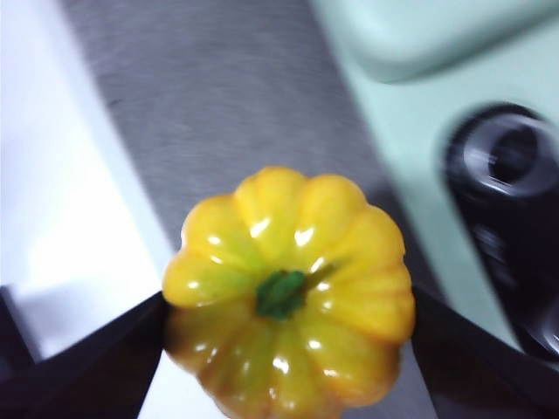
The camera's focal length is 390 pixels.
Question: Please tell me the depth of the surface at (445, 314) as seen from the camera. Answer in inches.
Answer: about 4.0 inches

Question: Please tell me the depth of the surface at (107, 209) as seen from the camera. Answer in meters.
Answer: about 0.271 meters

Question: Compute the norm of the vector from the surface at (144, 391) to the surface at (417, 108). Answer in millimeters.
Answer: about 158 millimeters

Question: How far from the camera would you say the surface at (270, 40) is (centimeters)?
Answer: about 24.7 centimeters

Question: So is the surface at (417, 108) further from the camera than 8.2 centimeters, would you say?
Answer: yep

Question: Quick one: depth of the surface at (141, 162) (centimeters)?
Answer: about 26.5 centimeters

